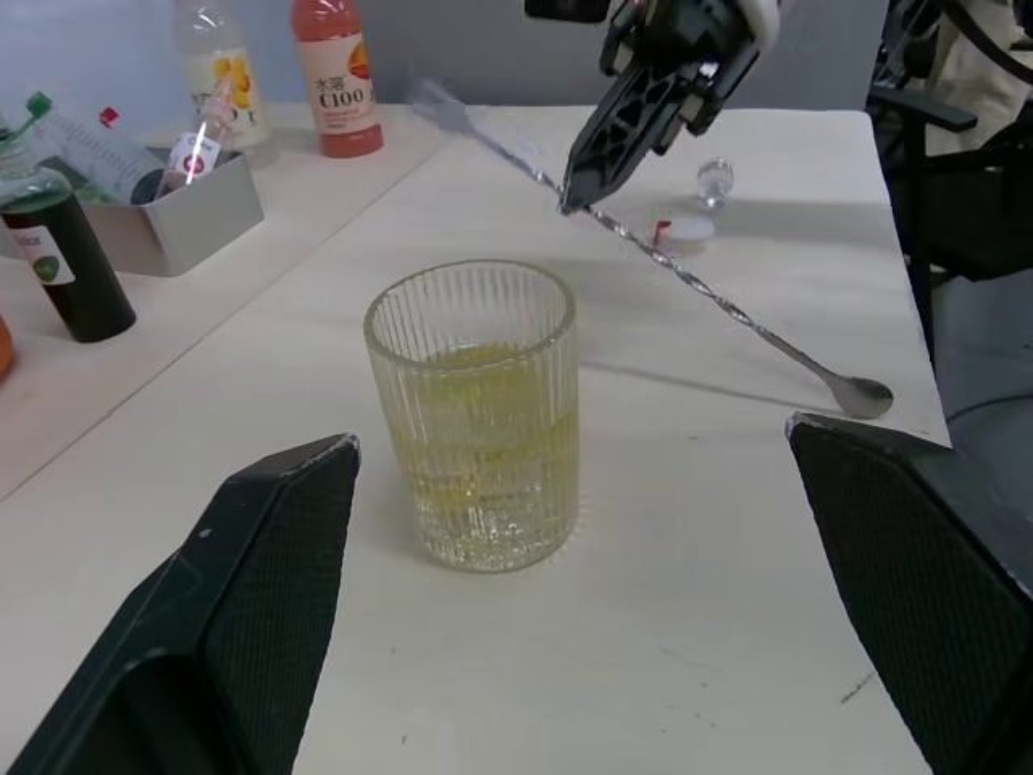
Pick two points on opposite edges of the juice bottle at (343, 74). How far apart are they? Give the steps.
Physical size ≈ 5.8 cm
Edges: (307, 82), (369, 69)
Size in pixels = √((369 - 307)² + (82 - 69)²) = 63 px
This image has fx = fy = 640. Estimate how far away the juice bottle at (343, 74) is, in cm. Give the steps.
Depth = focal length · physical size / size in pixels = 640 · 5.8 / 63 = 58.9 cm
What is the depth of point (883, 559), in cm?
7.7
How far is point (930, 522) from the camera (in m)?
0.068
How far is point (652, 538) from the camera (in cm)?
24.0
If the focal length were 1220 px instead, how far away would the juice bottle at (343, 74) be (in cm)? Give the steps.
Depth = focal length · physical size / size in pixels = 1220 · 5.8 / 63 = 112.3 cm
